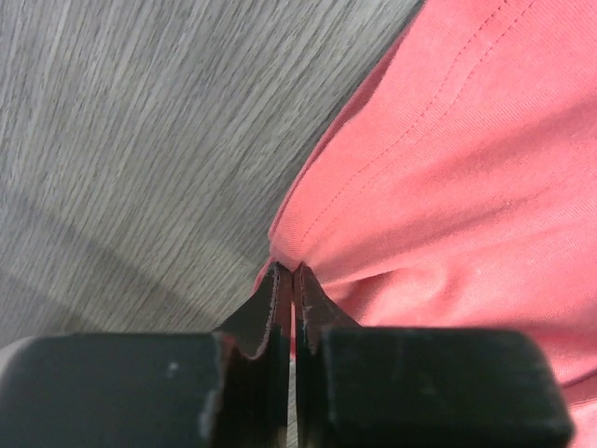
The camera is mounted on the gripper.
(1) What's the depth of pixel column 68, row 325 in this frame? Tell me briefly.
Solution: Seen from the camera, pixel column 68, row 325 lies at a depth of 19.2 cm.
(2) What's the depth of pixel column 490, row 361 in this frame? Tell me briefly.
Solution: Seen from the camera, pixel column 490, row 361 lies at a depth of 3.3 cm.
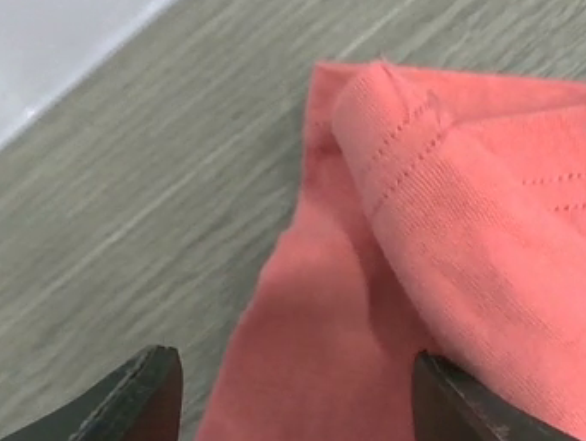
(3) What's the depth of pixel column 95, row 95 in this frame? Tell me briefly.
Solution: Seen from the camera, pixel column 95, row 95 lies at a depth of 18.7 cm.
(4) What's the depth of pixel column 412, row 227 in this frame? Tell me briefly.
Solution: Seen from the camera, pixel column 412, row 227 lies at a depth of 13.2 cm.
